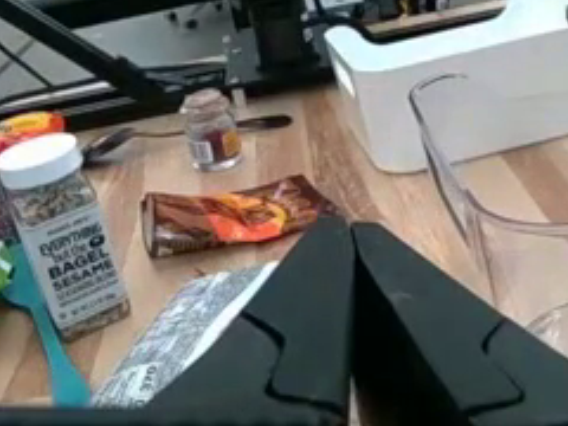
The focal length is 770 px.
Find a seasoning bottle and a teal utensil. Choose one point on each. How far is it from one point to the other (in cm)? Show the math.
Seasoning bottle: at (50, 192), depth ~ 40.8 cm
Teal utensil: at (34, 304), depth ~ 46.7 cm
Offset across the image ~ 7.9 cm
Depth offset = 46.7 - 40.8 = 5.9 cm
Total distance = sqrt(offset across the image**2 + depth offset**2) = sqrt(7.9**2 + 5.9**2) = 9.9 cm
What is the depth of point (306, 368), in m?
0.06
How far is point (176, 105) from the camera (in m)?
0.77
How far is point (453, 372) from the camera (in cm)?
6.3
